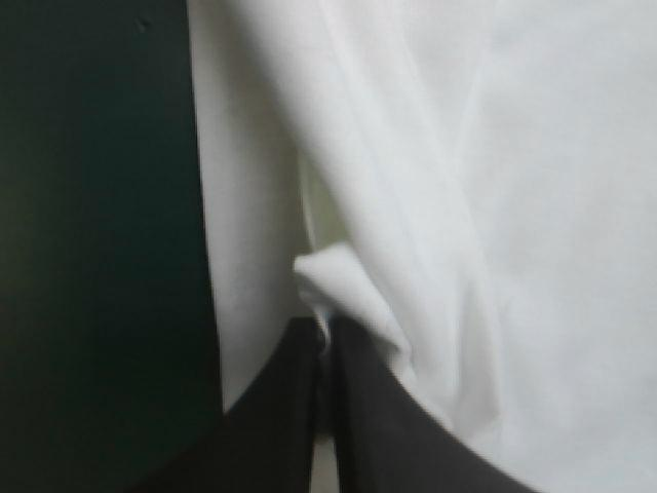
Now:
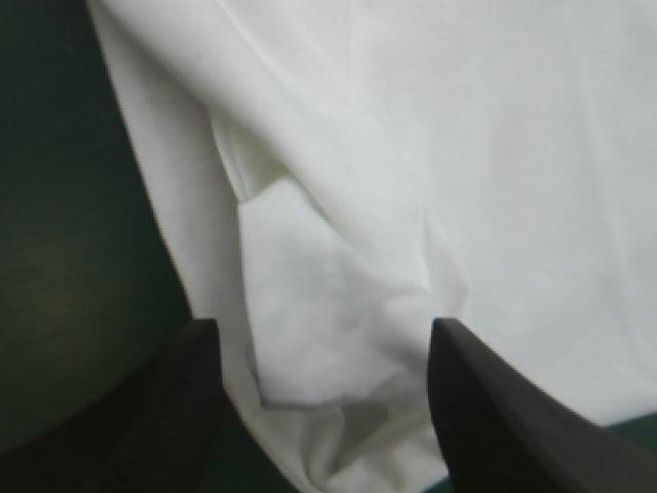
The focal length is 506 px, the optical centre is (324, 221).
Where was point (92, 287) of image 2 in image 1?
[98, 326]
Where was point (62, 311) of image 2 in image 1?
[53, 351]
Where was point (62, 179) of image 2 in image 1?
[83, 191]
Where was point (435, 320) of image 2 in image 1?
on the gripper
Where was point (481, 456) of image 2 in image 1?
on the gripper
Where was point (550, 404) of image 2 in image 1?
on the gripper
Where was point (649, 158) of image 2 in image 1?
out of view
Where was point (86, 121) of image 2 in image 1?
[127, 126]
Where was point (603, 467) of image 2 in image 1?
on the gripper
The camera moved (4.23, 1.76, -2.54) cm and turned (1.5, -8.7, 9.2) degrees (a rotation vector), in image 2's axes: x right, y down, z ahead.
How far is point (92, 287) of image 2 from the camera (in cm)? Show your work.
Same point in image 1: (98, 326)
Lens distortion: small
Without the rotation = (98, 326) rotated by (-1.5, 8.7, -9.2) degrees = (203, 362)
Parallax in x = 203 - 92 = 111 px
Pixels from centre = 203 - 324 = -121 px
Depth = (focal length * move right - pixels from centre * move ahead) / parallax = (506 * 4.23 - (-121) * (-2.54)) / 111 = (2140.38 - 307.34) / 111 = 1833.04 / 111 = 16.5 cm
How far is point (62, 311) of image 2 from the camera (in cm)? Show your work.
Same point in image 1: (53, 351)
Lens distortion: small
Without the rotation = (53, 351) rotated by (-1.5, 8.7, -9.2) degrees = (166, 390)
Parallax in x = 166 - 62 = 104 px
Pixels from centre = 166 - 324 = -158 px
Depth = (focal length * move right - pixels from centre * move ahead) / parallax = (506 * 4.23 - (-158) * (-2.54)) / 104 = (2140.38 - 401.32) / 104 = 1739.06 / 104 = 16.7 cm
